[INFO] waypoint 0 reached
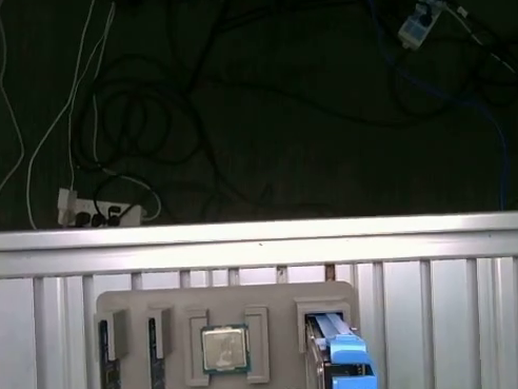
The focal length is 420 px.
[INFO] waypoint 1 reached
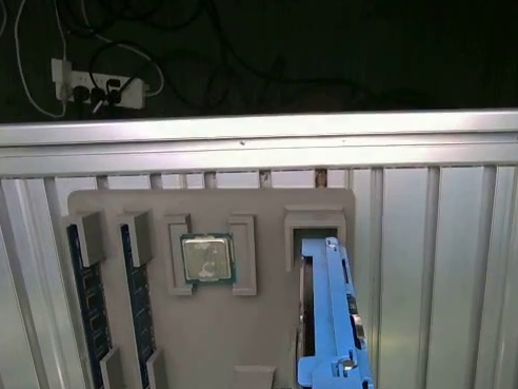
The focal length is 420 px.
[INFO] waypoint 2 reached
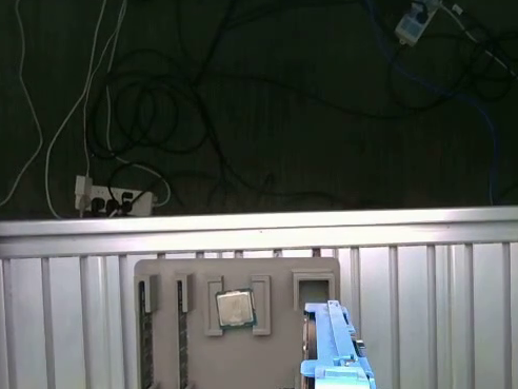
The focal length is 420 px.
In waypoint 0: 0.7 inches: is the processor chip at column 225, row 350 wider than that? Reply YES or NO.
YES

